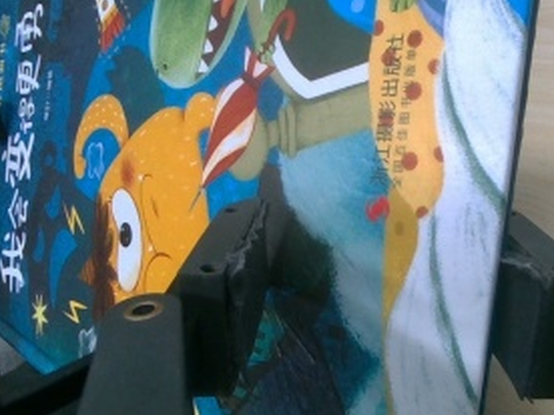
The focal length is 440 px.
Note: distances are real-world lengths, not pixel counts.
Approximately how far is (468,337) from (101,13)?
18.0 centimetres

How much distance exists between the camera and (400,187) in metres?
0.09

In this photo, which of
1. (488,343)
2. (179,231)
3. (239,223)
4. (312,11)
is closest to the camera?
(488,343)

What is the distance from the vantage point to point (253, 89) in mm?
121

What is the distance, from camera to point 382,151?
0.10m

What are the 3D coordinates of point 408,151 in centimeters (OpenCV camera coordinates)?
(2.9, -1.2, 9.2)

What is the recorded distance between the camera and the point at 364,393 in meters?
0.08

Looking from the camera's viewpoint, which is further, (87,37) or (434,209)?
(87,37)

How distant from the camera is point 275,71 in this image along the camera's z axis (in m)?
0.12

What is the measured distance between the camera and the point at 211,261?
0.246ft

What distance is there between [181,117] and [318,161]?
0.190ft

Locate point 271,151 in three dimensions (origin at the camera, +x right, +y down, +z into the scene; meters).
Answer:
(-0.001, -0.014, 0.111)

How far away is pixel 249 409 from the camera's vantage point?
10.3cm

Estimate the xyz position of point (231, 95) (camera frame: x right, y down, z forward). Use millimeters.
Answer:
(-12, -32, 125)

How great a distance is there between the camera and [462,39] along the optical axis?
0.274 ft

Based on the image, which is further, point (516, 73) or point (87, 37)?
point (87, 37)

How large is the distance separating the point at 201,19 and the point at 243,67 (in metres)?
0.03

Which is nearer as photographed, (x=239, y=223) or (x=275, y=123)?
(x=239, y=223)

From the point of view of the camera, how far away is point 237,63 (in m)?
0.13

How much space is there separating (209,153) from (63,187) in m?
0.11

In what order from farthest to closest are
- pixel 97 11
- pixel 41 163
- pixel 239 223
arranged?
pixel 41 163 → pixel 97 11 → pixel 239 223

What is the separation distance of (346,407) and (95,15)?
0.18 metres

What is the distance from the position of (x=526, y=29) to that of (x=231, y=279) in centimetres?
7.0
